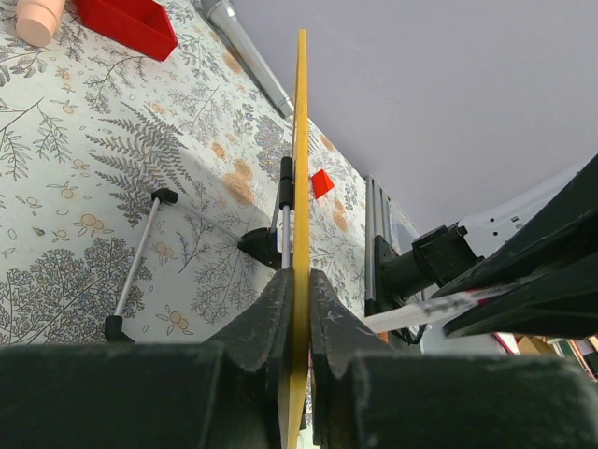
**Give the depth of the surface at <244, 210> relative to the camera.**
Approximately 45.5cm.

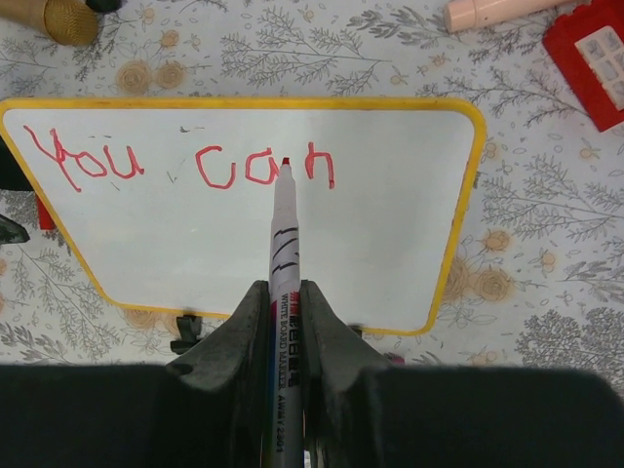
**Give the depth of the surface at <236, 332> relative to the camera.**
Approximately 9.4cm.

